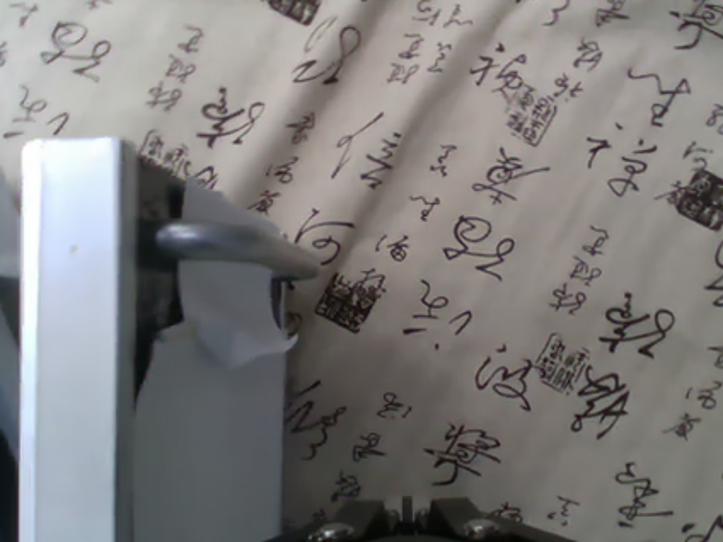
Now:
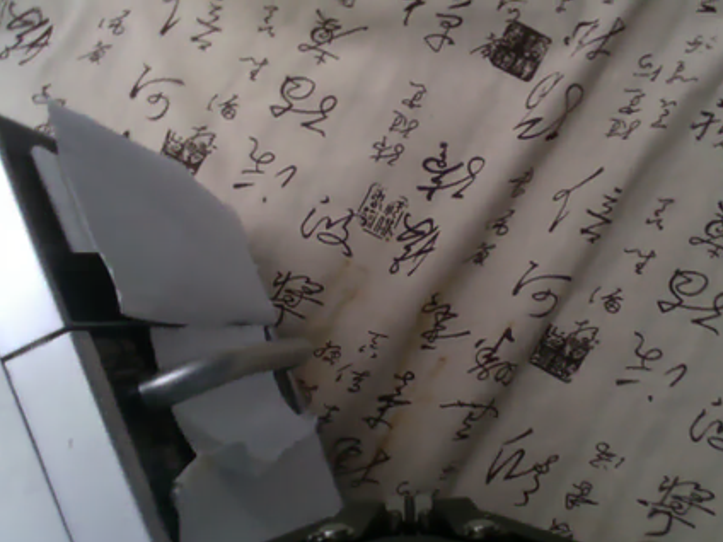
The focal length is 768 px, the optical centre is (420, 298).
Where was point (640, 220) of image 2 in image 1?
[424, 167]
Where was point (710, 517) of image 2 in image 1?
[495, 465]
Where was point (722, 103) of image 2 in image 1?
[500, 47]
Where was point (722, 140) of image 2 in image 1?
[501, 85]
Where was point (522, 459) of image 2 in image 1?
[310, 411]
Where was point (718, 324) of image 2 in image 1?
[502, 270]
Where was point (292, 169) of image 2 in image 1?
[64, 117]
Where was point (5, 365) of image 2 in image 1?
out of view
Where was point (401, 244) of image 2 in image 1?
hidden
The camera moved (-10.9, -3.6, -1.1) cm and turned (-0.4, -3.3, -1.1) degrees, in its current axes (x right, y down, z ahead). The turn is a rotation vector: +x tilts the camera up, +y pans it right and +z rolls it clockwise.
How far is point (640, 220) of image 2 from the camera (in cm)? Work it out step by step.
In image 1: (424, 167)
Lens distortion: small
Without the rotation = (424, 167) rotated by (0.4, 3.3, 1.1) degrees = (471, 162)
Disparity in x = 471 − 640 = -169 px
Pixels from centre = 471 − 420 = 51 px
Depth = (focal length × move right − pixels from centre × move ahead) / disparity = (768 × (-10.9) − 51 × (-1.1)) / (-169) = (-8371.2 − (-56.1)) / (-169) = -8315.1 / (-169) = 49.2 cm
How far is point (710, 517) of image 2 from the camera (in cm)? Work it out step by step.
In image 1: (495, 465)
Lens distortion: small
Without the rotation = (495, 465) rotated by (0.4, 3.3, 1.1) degrees = (537, 462)
Disparity in x = 537 − 710 = -173 px
Pixels from centre = 537 − 420 = 117 px
Depth = (focal length × move right − pixels from centre × move ahead) / disparity = (768 × (-10.9) − 117 × (-1.1)) / (-173) = (-8371.2 − (-128.7)) / (-173) = -8242.5 / (-173) = 47.6 cm
